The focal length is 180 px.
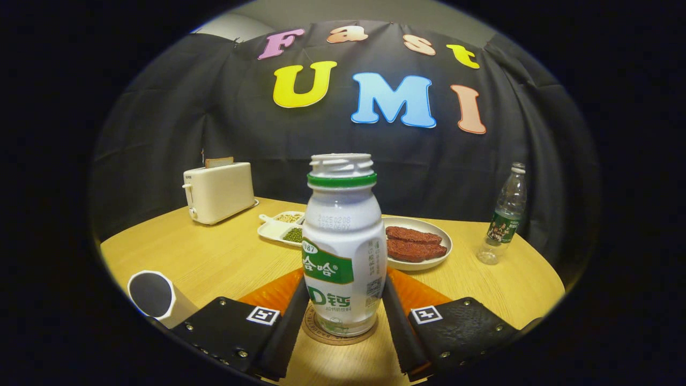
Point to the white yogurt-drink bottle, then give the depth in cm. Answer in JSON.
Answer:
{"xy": [343, 252], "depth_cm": 8.5}

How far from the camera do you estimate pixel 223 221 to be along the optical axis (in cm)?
43.8

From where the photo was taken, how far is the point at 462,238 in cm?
39.7

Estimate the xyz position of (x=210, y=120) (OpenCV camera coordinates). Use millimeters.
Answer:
(-1002, -668, 868)

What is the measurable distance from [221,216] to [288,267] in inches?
13.20

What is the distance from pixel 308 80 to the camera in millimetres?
688

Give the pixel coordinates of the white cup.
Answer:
[153, 297]

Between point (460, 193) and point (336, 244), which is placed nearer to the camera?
point (336, 244)

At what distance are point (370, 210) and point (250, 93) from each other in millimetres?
1190

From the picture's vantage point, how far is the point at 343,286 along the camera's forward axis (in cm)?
9.1

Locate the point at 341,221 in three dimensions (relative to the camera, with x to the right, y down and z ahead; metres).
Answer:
(-0.003, 0.012, 0.086)

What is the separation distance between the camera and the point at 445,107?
0.588m

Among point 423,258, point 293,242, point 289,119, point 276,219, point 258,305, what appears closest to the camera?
point 258,305

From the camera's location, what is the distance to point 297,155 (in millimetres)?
805

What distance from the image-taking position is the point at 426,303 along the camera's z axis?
8.1cm

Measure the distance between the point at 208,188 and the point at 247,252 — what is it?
26.5 cm

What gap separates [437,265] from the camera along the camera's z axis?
288 millimetres

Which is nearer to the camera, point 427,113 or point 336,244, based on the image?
point 336,244

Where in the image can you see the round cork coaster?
(341, 340)

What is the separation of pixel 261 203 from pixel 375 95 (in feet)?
2.335
